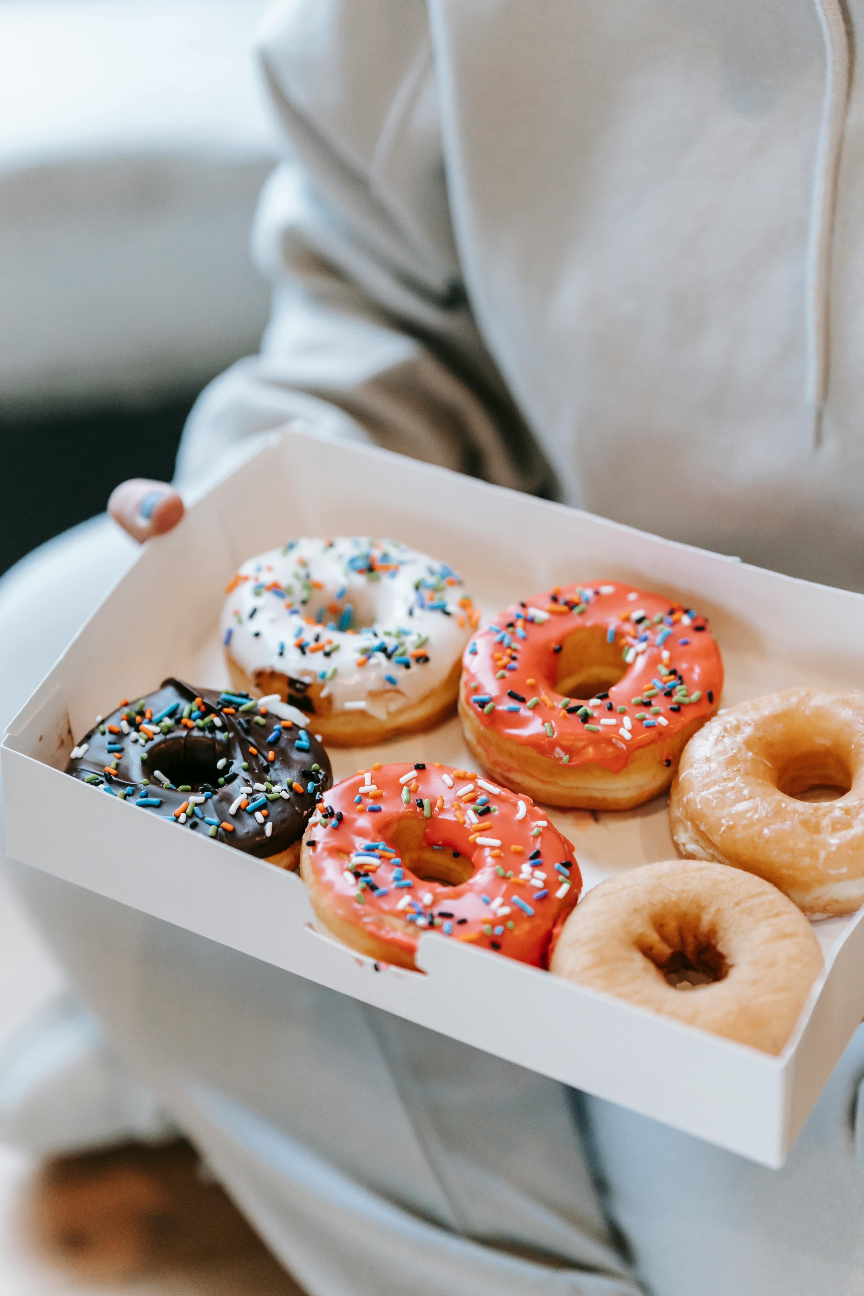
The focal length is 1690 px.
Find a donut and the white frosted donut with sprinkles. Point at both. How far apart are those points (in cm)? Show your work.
Donut: pixel (435, 864), depth ≈ 55.5 cm
White frosted donut with sprinkles: pixel (349, 635), depth ≈ 62.1 cm
Gap across the image ≈ 8.2 cm
Depth gap = 62.1 - 55.5 = 6.6 cm
Distance = √(gap across the image² + depth gap²) = √(8.2² + 6.6²) = 10.5 cm
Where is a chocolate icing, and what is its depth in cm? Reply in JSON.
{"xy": [201, 767], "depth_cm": 57.1}
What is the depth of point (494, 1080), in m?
0.566
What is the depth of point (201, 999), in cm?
59.6
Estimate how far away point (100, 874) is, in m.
0.510
